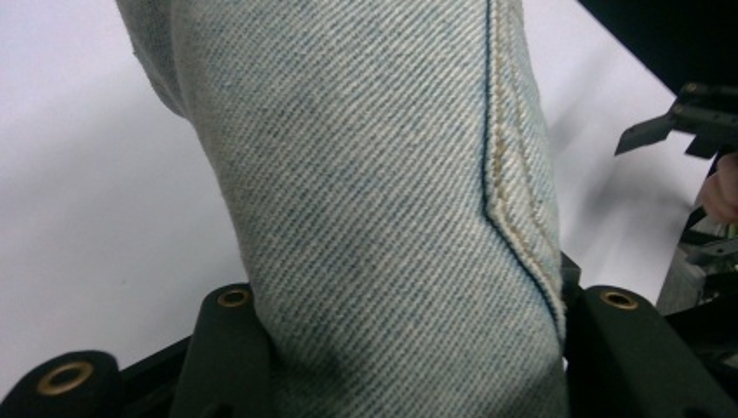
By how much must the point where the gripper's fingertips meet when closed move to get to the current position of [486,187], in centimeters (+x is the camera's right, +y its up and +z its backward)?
(0.9, 1.0, 5.1)

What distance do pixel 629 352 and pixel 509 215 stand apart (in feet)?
0.095

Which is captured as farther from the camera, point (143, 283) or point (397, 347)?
point (143, 283)

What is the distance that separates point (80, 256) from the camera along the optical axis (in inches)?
7.98

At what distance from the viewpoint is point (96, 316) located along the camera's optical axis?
0.197 m

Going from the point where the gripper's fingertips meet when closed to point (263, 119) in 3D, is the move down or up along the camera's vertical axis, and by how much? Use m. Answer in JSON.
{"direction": "up", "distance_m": 0.021}

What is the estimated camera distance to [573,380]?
0.243 ft

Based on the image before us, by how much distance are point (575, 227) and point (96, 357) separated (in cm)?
35.5

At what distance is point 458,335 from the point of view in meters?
0.061

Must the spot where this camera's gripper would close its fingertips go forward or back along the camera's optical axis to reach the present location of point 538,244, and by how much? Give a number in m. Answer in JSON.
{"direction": "back", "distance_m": 0.047}

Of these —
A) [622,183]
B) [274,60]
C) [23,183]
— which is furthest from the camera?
[622,183]

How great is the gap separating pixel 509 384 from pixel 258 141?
0.058m

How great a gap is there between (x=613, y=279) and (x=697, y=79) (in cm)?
31.3

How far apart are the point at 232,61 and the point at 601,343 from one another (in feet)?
0.256

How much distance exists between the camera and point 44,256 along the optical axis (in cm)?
19.7

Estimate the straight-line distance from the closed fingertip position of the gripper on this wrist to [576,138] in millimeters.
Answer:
333

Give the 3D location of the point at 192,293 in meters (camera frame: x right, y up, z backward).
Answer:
(-0.100, -0.049, -0.216)

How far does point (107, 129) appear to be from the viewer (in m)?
0.228

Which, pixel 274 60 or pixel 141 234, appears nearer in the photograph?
pixel 274 60

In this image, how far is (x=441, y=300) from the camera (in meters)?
0.060

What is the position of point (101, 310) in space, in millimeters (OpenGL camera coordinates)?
(-141, -55, -198)

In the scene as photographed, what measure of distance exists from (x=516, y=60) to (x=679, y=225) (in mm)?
434

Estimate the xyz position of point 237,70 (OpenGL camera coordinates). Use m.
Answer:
(-0.021, 0.022, -0.061)

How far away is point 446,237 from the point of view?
0.198 ft

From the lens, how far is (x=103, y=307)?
0.653 feet

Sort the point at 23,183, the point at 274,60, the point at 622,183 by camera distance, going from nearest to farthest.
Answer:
the point at 274,60, the point at 23,183, the point at 622,183
